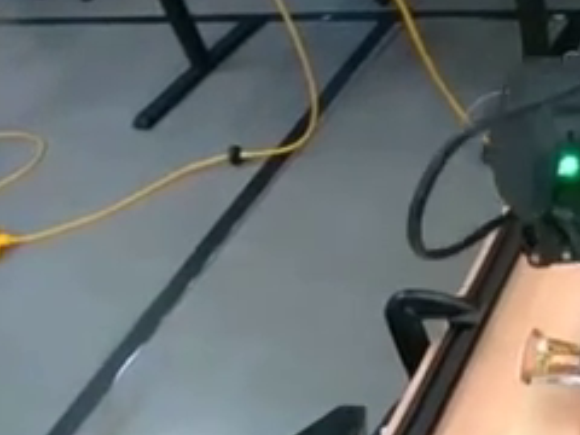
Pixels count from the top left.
Q: If you measured straight from the spot at pixel <15, 402> to the spot at pixel <438, 235> with a ruler, what would you get?
(A) 2.25 metres (B) 1.56 metres (C) 1.08 metres (D) 0.75 metres
A: C
Q: If I'm looking through this camera, how far away is the spot at pixel <438, 235>?
(A) 5.17 metres (B) 1.85 metres (C) 3.10 metres (D) 8.64 metres
A: B
Q: Range to the spot at pixel <428, 102>?
(A) 3.65 metres (B) 1.45 metres (C) 2.30 metres
A: C
Q: At what distance from the camera does the spot at pixel <49, 151> appear?
(A) 2.84 metres (B) 9.50 metres (C) 5.20 metres
A: A
Q: how far behind the spot at pixel <15, 402>, depth-wise, is the spot at pixel <351, 51>?
(A) 0.72 metres (B) 1.30 metres
A: A
Q: Please report the distance between the lens and the spot at pixel <146, 414>.
(A) 0.94 metres (B) 1.76 metres
A: B
